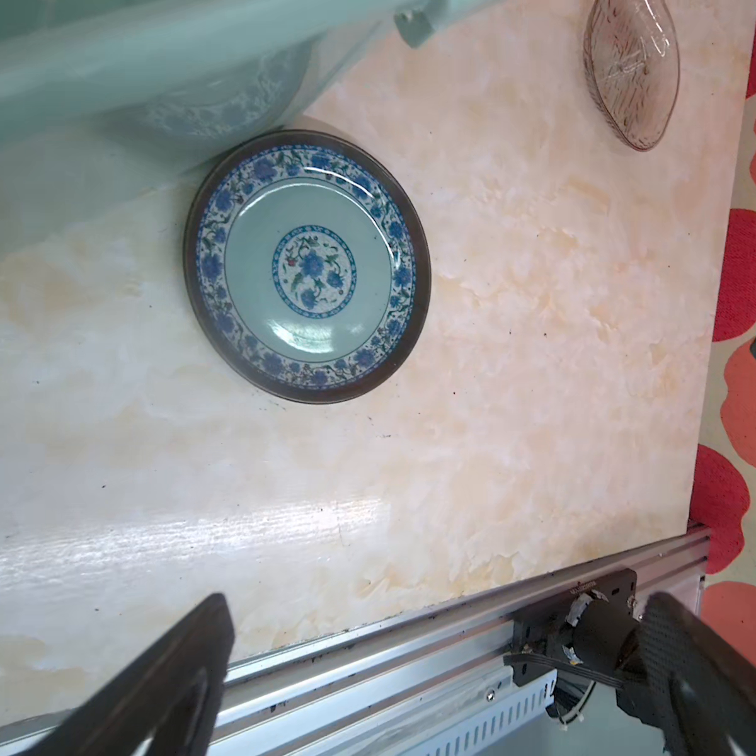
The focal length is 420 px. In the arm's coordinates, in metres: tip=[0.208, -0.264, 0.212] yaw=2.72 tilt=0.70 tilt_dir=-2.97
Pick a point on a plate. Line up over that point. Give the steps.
Plate: at (307, 263)
Where the gripper would land: (246, 431)
Error right in the picture ≈ 0.038 m
Error up in the picture ≈ 0.097 m
Picture right, in the arm's axes = (cos(yaw), sin(yaw)) = (cos(2.72), sin(2.72)) = (-0.912, 0.409)
Picture up, in the arm's axes = (-sin(yaw), cos(yaw)) = (-0.409, -0.912)
Move = error right * picture right + error up * picture up = 0.038 * (-0.912, 0.409) + 0.097 * (-0.409, -0.912) = (-0.074, -0.073) m
New position = tip + move = (0.208, -0.264) + (-0.074, -0.073) = (0.134, -0.337) m
Length of the move = sqrt((-0.074)^2 + (-0.073)^2) = 0.104 m
Lined up before the move (within 0.02 m)? 0.104 >= 0.02, so no
